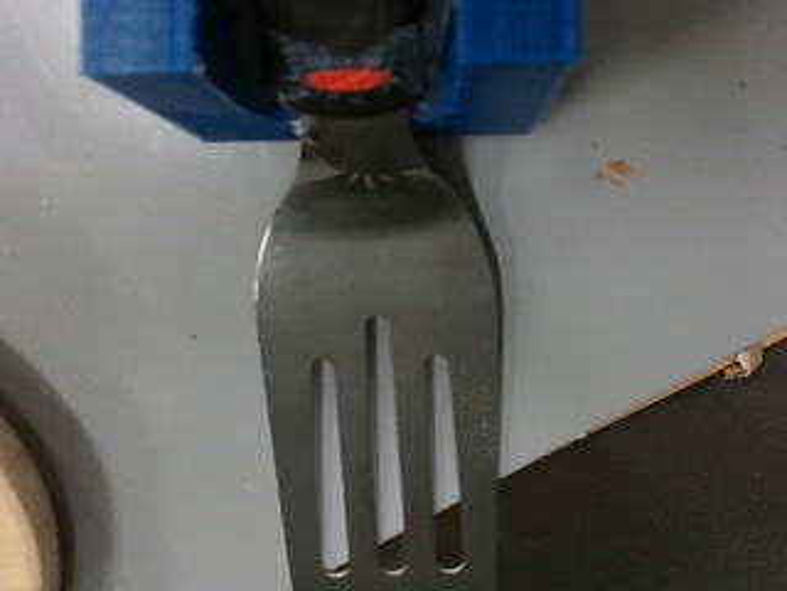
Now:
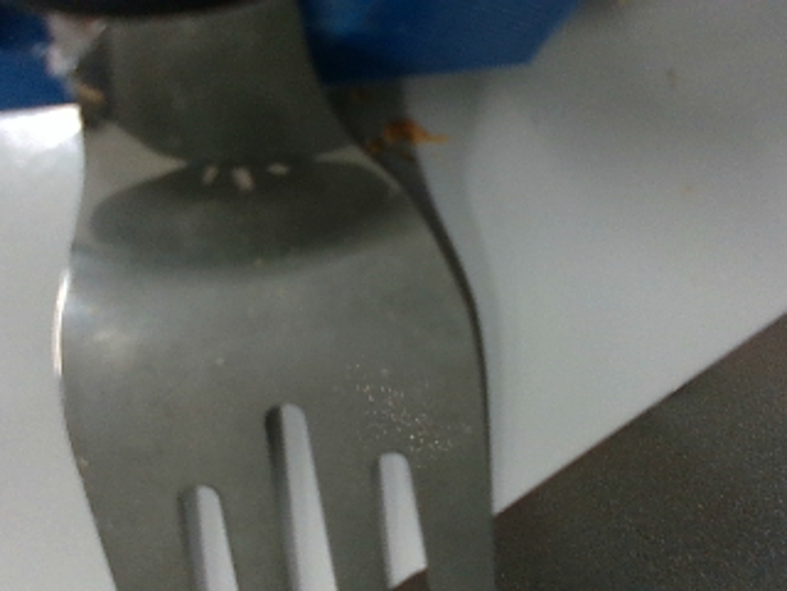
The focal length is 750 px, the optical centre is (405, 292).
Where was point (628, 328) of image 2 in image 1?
[736, 298]
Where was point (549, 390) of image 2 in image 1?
[681, 332]
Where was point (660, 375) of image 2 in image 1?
[753, 330]
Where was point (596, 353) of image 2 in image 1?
[714, 312]
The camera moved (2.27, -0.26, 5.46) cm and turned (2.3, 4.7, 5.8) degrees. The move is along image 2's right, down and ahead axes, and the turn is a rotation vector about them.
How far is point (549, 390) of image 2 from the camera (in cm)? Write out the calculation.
Same point in image 1: (681, 332)
Lens distortion: small
With the camera's turn undone = (681, 332) rotated by (-2.3, -4.7, -5.8) degrees = (618, 336)
Disparity in x = 618 - 549 = 69 px
Pixels from centre = 618 - 405 = 213 px
Depth = (focal length · move right - pixels from centre · move ahead) / disparity = (750 · 2.27 - 213 · 5.46) / 69 = (1702.5 - 1162.98) / 69 = 539.52 / 69 = 7.8 cm
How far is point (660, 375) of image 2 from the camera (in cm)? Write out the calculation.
Same point in image 1: (753, 330)
Lens distortion: small
With the camera's turn undone = (753, 330) rotated by (-2.3, -4.7, -5.8) degrees = (685, 327)
Disparity in y = 327 - 375 = -48 px
Pixels from centre = 327 - 292 = 35 px
Depth = (focal length · move down - pixels from centre · move ahead) / disparity = (750 · (-0.26) - 35 · 5.46) / (-48) = (-195 - 191.1) / (-48) = -386.1 / (-48) = 8.0 cm
